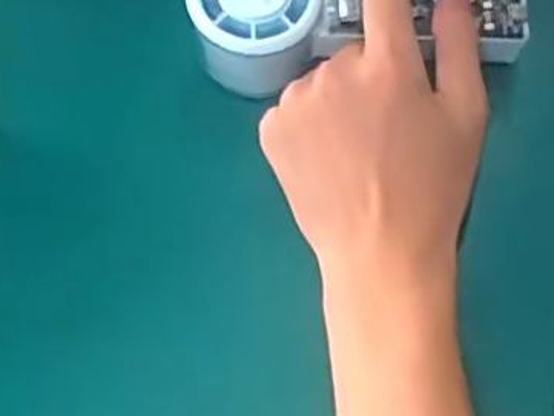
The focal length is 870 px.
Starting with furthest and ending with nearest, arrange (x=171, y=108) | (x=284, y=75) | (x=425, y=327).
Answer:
1. (x=171, y=108)
2. (x=284, y=75)
3. (x=425, y=327)

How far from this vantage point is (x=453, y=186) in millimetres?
361

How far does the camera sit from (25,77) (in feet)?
1.587

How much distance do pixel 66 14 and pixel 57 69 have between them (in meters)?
0.031

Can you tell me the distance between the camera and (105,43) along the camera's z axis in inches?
18.98

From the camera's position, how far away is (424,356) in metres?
0.339

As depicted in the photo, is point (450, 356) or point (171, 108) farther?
point (171, 108)

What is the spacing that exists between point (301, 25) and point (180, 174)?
0.160 meters

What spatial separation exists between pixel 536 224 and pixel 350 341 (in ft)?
0.459

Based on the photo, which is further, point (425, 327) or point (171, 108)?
point (171, 108)

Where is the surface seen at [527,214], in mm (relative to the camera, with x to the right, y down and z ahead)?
(127, 3, 437)

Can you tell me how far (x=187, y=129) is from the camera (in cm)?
49.9

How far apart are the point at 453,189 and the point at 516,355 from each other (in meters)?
0.098

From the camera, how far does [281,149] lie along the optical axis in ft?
1.197

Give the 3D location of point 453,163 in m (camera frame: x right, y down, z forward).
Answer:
(0.074, -0.019, 0.359)

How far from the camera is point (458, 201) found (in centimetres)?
36.6

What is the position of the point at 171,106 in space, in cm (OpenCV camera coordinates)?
(-5.8, -5.7, 49.1)

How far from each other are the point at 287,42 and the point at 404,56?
0.055m

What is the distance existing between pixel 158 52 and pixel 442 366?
241 millimetres

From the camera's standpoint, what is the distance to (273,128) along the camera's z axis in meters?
0.370

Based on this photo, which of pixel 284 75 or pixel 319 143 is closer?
pixel 319 143

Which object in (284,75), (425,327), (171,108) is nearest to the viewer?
(425,327)

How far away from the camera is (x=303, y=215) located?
36.6 cm
